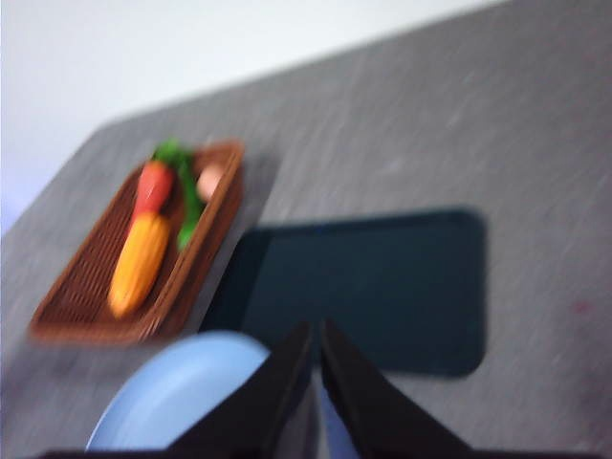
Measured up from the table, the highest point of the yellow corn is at 0.05 m.
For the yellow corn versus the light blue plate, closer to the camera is the light blue plate.
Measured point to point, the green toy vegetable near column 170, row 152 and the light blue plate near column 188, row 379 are 0.32 m apart.
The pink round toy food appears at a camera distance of 0.53 m.
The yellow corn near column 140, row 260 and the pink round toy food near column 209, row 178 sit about 0.13 m from each other.
